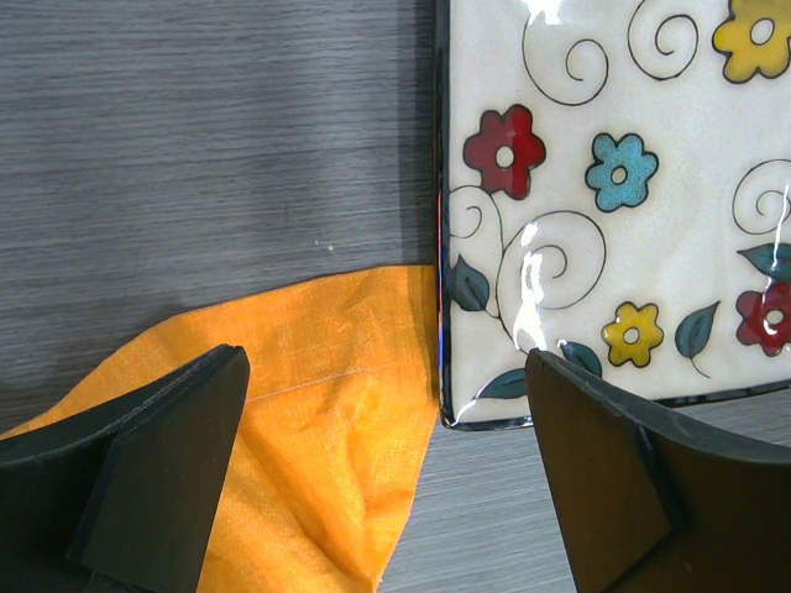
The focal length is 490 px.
### Test item: indicate whether the bright orange cloth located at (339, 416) is located left or right of the gripper.
left

### In gripper-forward terms, how far away is the bright orange cloth from the tips? Give it in centimetres. Leave out the unit.
1.1

